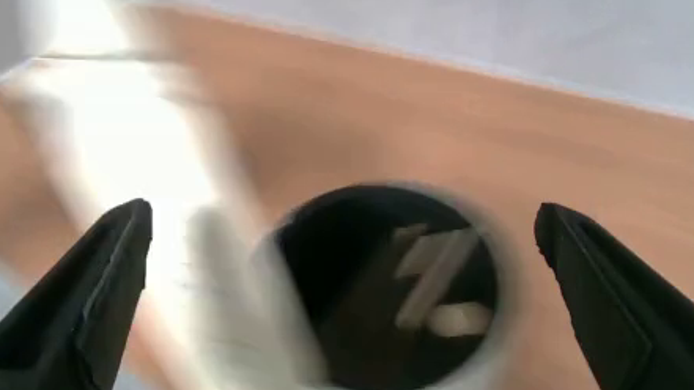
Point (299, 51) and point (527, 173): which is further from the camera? point (299, 51)
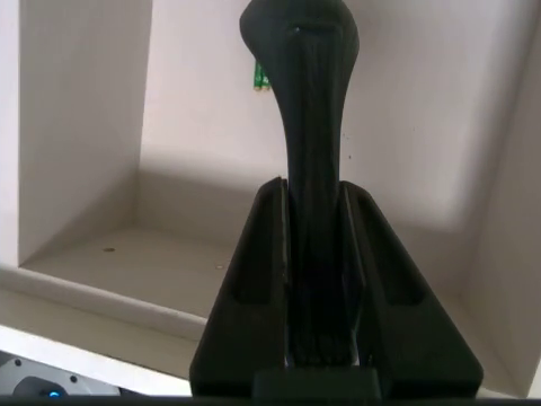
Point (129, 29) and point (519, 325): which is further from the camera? point (129, 29)
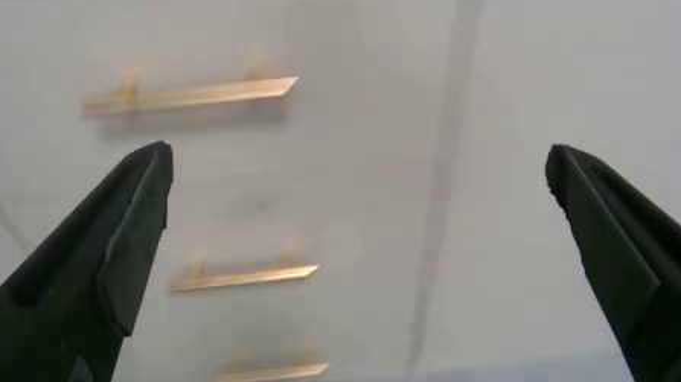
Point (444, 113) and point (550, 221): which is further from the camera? point (550, 221)
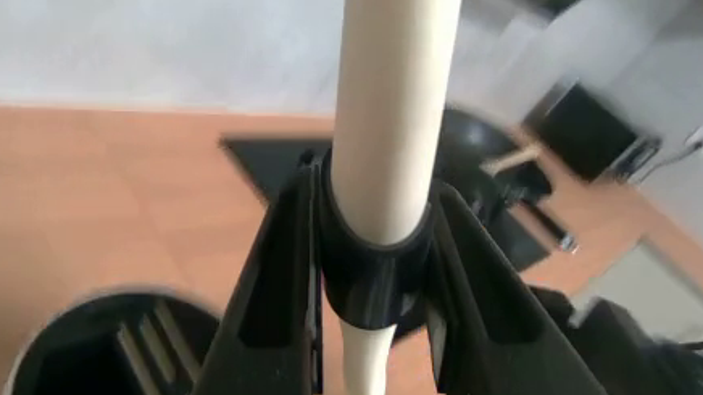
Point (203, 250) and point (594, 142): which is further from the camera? point (594, 142)
